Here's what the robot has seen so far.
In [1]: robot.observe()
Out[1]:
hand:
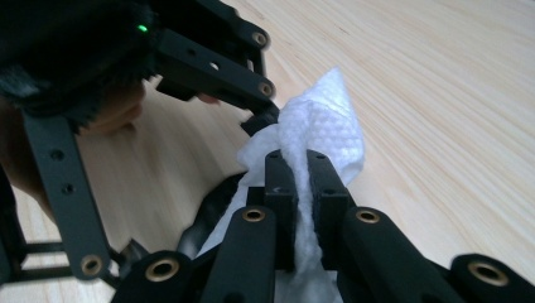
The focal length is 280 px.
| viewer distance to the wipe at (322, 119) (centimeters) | 9.2 |
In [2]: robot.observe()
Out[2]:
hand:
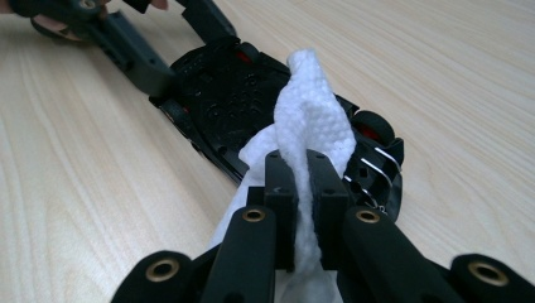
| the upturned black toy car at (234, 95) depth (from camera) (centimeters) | 14.9 |
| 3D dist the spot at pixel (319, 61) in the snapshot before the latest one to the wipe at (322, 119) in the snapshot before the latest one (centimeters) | 15.4 |
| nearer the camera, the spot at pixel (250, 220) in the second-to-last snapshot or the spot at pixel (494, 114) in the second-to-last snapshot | spot at pixel (250, 220) in the second-to-last snapshot |
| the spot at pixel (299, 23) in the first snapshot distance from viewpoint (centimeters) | 26.4 |
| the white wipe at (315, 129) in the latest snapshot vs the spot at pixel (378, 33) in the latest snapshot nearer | white wipe at (315, 129) in the latest snapshot |
